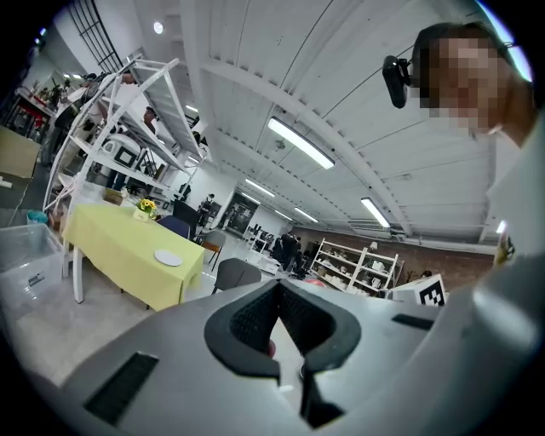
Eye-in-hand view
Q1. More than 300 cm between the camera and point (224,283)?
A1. No.

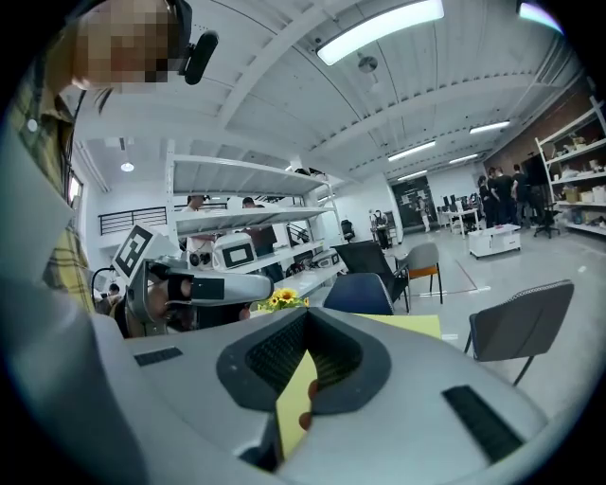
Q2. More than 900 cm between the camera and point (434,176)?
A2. No.

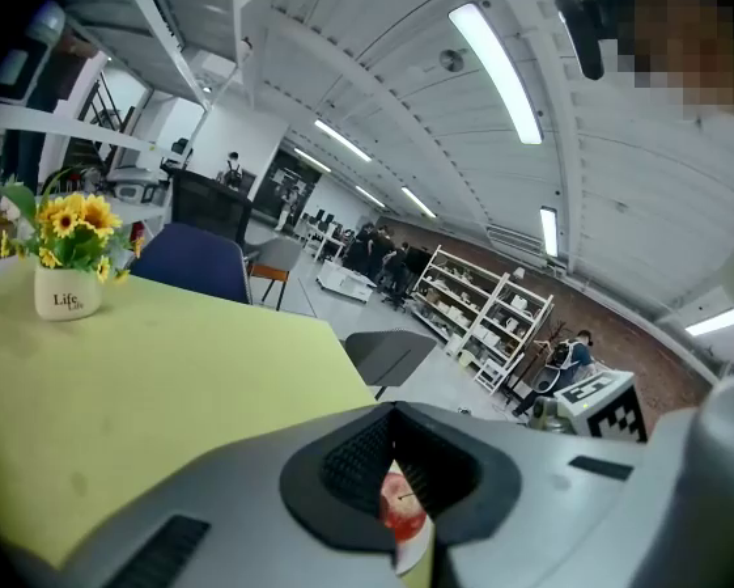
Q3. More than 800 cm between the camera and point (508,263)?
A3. No.

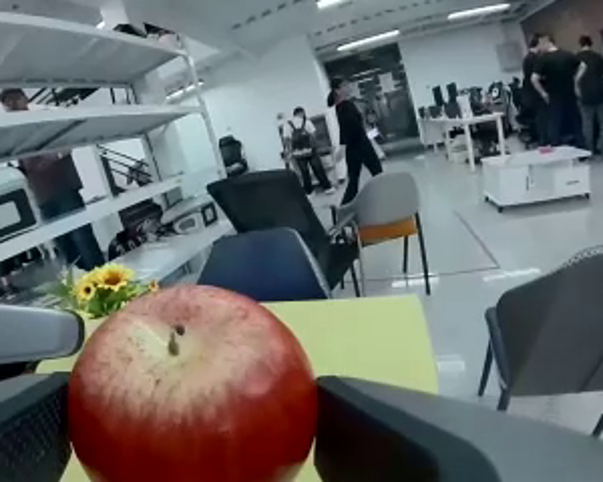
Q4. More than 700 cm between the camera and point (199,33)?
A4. No.

